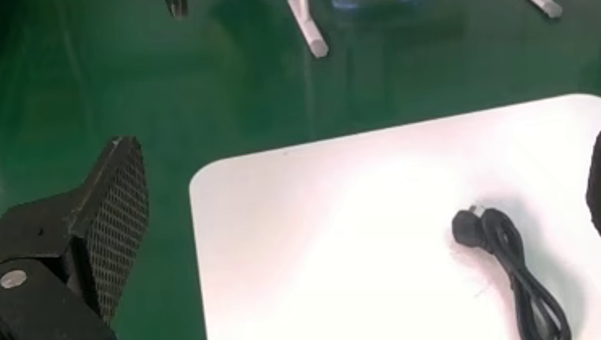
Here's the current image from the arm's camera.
Q1. Depth to the point at (391, 196), please. Tell me briefly.
A1. Its depth is about 0.887 meters.

Q2. Estimate the distance between the camera and the point at (302, 334). Tell me briefly.
A2. It's 0.724 meters away.

Q3. i need the depth for the point at (546, 165)
Tell me briefly.
A3. The camera is 0.921 meters from the point at (546, 165).

Q4. What's the distance to the point at (229, 222) from the camera position? Tell me briefly.
A4. It's about 0.866 meters away.

Q5. Figure out whether the point at (520, 169) or the point at (337, 300) is nearer the camera. Tell me briefly.
A5. The point at (337, 300) is nearer the lens.

